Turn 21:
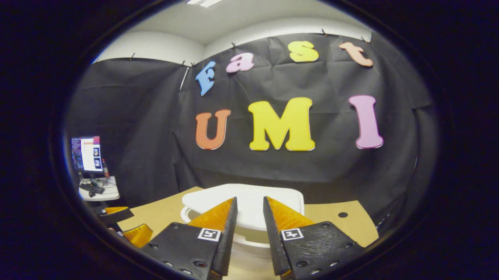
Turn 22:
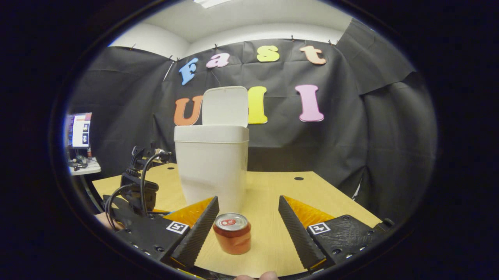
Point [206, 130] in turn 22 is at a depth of 27 cm.
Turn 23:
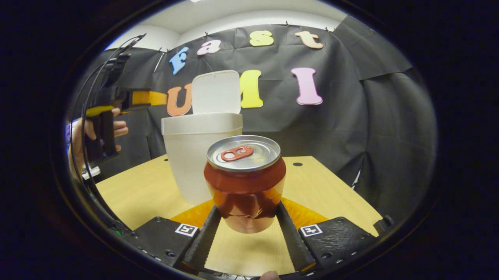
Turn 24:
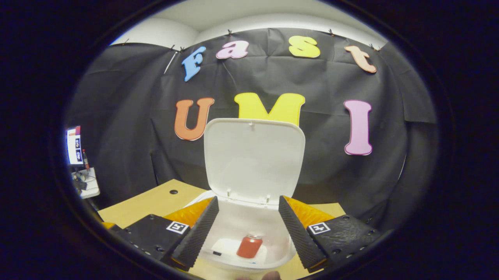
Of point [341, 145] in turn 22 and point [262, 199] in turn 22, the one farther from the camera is point [341, 145] in turn 22.
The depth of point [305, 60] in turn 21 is 52 cm.
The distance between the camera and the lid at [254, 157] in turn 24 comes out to 22 cm.
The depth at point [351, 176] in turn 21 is 44 cm.
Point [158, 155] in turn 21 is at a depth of 86 cm.
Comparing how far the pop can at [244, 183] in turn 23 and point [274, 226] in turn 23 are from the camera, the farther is point [274, 226] in turn 23.
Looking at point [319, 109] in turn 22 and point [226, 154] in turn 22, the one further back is point [319, 109] in turn 22.
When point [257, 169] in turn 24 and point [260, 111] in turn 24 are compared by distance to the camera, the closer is point [257, 169] in turn 24.
